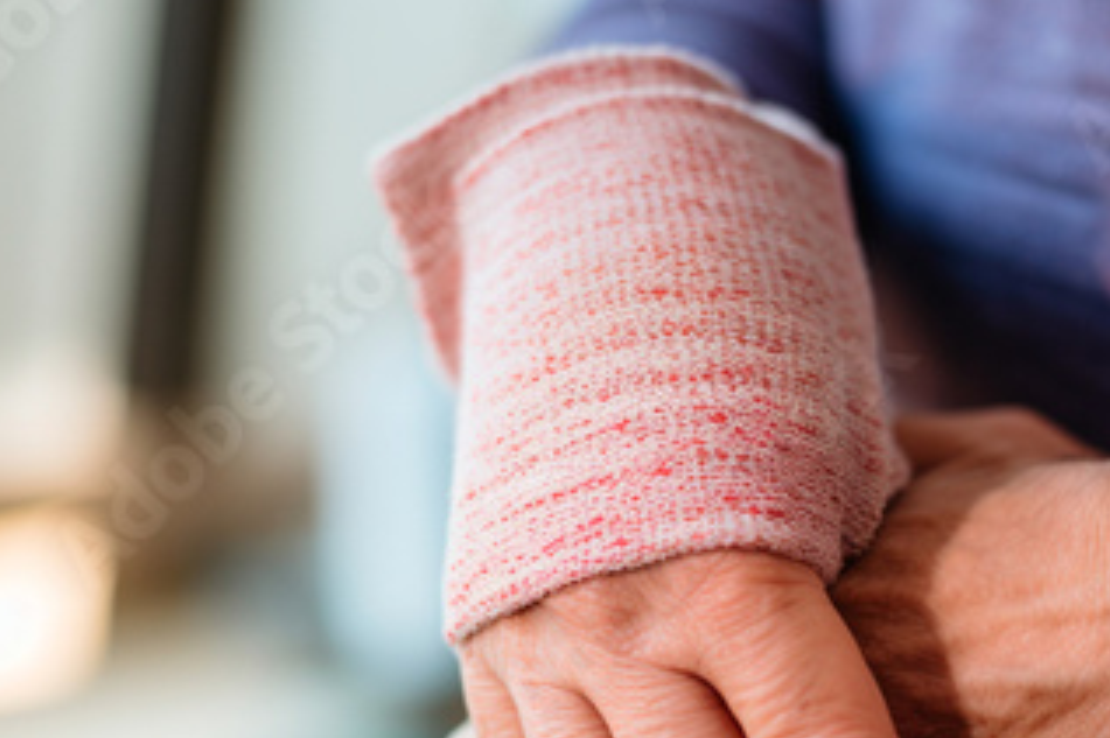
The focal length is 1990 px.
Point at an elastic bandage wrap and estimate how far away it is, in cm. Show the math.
Pixel: (642, 330)
Edges: (558, 57), (712, 547)
Size in the image = sqrt((712 - 558)^2 + (547 - 57)^2) = 514 px
Physical size ≈ 11.0 cm
Depth = focal length * physical size / size in the image = 1990 * 11.0 / 514 = 42.6 cm
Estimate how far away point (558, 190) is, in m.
0.447
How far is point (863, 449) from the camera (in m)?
0.433
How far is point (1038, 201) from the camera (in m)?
0.534
